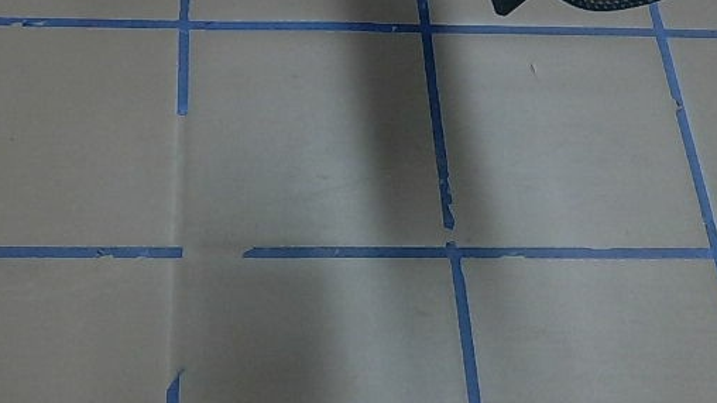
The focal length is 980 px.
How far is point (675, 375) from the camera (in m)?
0.818
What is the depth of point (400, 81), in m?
0.947
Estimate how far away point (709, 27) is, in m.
0.995
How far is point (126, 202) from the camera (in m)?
0.871
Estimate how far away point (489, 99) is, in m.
0.942
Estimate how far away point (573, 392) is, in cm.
80.7
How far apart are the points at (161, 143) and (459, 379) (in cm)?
33.2
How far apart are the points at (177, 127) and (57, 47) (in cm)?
14.7
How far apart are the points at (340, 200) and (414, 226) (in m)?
0.068
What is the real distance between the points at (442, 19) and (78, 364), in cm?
48.2
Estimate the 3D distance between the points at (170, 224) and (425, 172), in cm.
23.8
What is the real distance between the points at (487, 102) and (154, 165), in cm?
32.3
